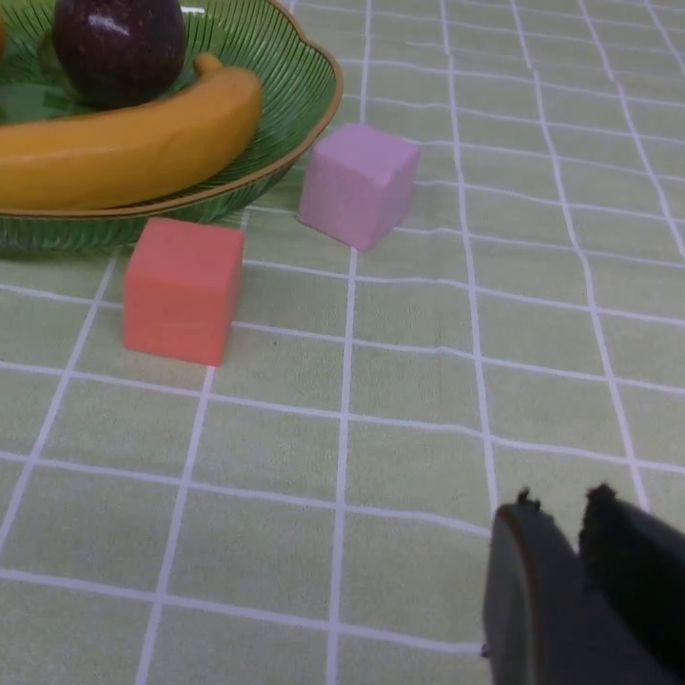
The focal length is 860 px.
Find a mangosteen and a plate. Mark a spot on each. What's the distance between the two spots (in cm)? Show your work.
Mangosteen: at (118, 43), depth ≈ 37.5 cm
Plate: at (56, 223), depth ≈ 30.7 cm
Gap in the image plane ≈ 8.9 cm
Depth gap = 37.5 - 30.7 = 6.8 cm
Total distance = sqrt(gap in the image plane^2 + depth gap^2) = sqrt(8.9^2 + 6.8^2) = 11.2 cm
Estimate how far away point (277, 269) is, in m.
0.344
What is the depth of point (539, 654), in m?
0.080
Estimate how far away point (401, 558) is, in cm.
24.8
